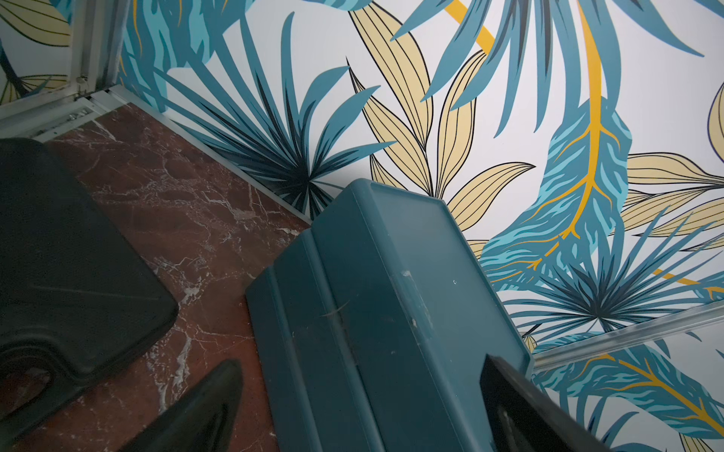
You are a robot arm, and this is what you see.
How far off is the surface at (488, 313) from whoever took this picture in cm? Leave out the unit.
26.7
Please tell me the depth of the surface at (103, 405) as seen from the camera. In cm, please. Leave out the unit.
20.5
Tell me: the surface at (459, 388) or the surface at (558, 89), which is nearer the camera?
surface at (459, 388)
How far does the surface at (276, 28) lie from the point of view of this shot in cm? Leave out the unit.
32.7
